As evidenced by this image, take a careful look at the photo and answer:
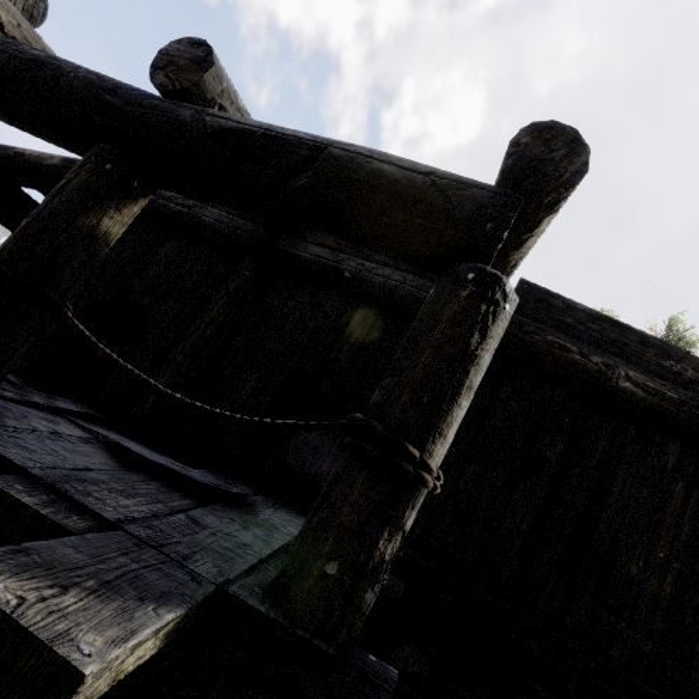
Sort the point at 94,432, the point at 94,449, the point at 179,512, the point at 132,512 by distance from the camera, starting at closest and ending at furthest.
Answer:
the point at 132,512, the point at 179,512, the point at 94,449, the point at 94,432

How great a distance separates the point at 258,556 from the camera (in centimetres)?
221

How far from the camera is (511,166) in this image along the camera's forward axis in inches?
92.5

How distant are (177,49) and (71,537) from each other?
2.94m

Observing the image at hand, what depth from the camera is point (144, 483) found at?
8.41 ft

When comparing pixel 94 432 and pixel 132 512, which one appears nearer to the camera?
pixel 132 512

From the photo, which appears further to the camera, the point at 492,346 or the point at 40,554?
the point at 492,346

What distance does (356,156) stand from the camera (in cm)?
246

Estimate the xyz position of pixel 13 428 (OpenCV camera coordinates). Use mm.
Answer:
(-1842, 435, 2414)

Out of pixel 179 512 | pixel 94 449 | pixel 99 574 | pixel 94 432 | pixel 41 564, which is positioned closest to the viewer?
pixel 41 564

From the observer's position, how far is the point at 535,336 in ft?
14.2

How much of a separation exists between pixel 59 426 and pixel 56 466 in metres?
0.99

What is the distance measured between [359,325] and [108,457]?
259 centimetres

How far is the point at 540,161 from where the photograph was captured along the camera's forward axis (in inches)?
92.6

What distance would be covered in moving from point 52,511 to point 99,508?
0.19 metres

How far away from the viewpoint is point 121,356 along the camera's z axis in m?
4.70

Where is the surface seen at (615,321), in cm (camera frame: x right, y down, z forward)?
(261, -26, 450)

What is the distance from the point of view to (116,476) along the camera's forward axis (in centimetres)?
245

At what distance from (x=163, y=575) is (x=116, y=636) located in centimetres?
42

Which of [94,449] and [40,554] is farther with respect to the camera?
[94,449]

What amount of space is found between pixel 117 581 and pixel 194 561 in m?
0.46

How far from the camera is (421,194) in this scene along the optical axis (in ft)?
7.63

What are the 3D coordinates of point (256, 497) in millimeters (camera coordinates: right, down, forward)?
(-751, 1199, 3554)
